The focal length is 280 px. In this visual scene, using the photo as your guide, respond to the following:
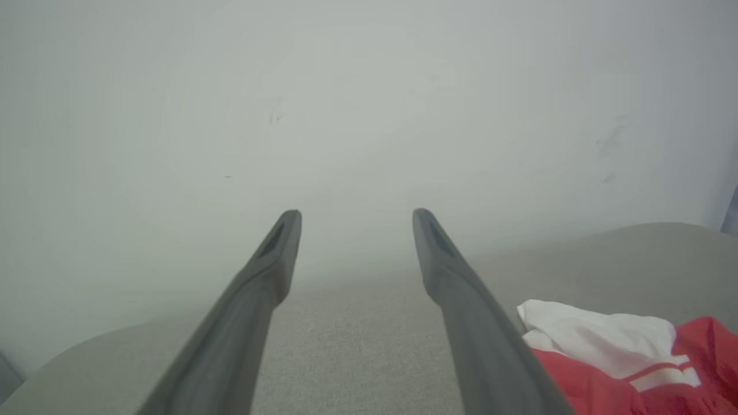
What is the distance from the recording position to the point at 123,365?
0.331 m

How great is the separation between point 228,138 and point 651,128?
0.949m

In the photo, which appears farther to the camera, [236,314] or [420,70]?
[420,70]

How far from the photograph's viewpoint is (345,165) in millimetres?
554

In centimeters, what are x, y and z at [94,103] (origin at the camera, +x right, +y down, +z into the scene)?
(-45.2, -15.9, 44.8)

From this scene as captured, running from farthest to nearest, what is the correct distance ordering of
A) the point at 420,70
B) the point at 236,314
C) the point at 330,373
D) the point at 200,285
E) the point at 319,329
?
the point at 200,285, the point at 420,70, the point at 319,329, the point at 330,373, the point at 236,314

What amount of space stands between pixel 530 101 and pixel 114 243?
87.6 centimetres

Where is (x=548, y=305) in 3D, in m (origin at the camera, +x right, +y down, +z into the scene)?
(0.195, 0.115, 0.298)

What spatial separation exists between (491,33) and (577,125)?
0.292 m

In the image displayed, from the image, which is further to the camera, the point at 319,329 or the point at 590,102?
the point at 590,102

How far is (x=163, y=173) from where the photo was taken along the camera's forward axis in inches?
19.80

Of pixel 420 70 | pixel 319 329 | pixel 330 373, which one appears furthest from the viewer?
pixel 420 70

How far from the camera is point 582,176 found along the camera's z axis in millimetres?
660

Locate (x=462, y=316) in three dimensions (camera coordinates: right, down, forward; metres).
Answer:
(0.022, 0.028, 0.065)

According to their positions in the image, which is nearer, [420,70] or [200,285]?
[420,70]

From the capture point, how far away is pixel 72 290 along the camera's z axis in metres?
0.546

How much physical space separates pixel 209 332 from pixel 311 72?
1.646 ft

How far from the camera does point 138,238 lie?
53.4 centimetres

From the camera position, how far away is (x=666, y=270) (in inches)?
15.16

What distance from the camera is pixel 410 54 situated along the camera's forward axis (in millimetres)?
508

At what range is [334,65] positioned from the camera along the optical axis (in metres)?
0.494

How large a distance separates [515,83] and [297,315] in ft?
1.909

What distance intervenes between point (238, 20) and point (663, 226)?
2.829ft
